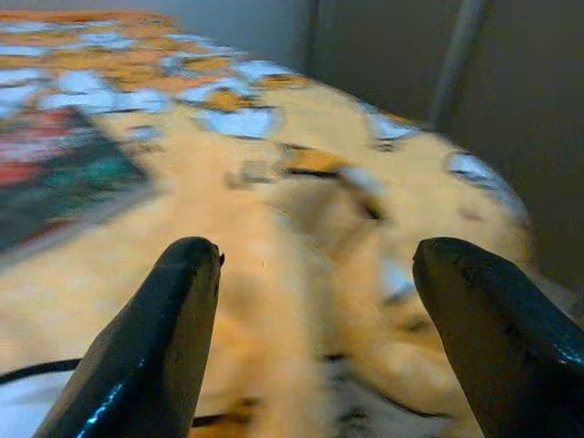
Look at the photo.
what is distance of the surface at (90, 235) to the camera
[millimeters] 281 mm
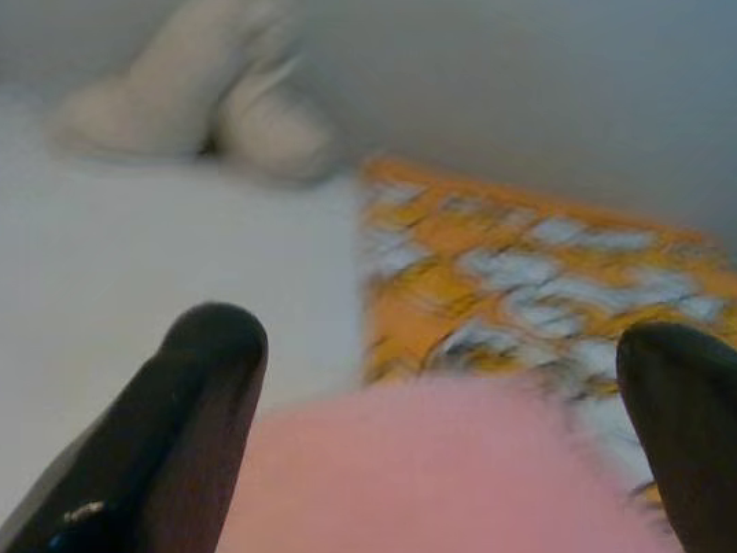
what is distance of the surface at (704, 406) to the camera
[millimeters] 76 mm
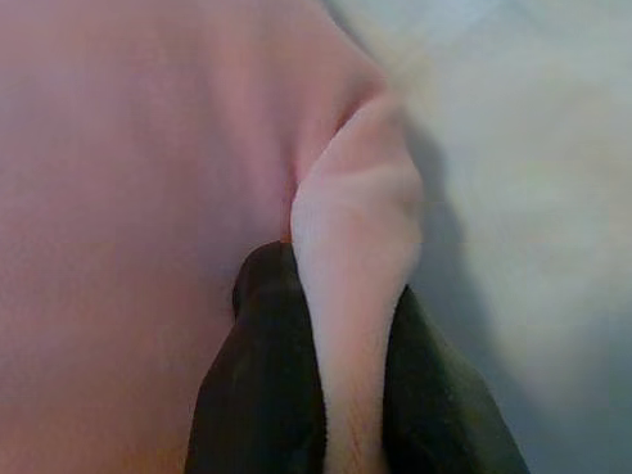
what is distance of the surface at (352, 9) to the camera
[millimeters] 137 mm
